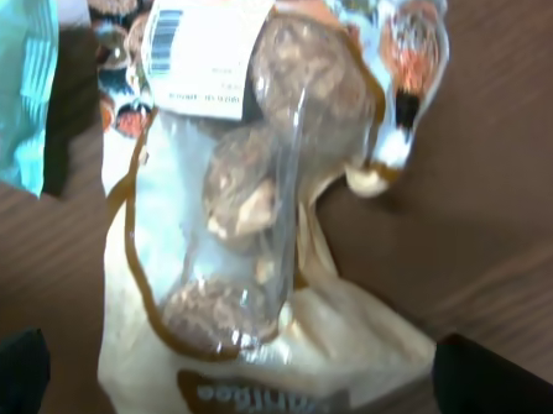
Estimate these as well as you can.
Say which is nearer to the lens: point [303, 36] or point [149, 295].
point [303, 36]
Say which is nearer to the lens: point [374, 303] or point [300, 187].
point [300, 187]
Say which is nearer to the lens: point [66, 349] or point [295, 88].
point [295, 88]
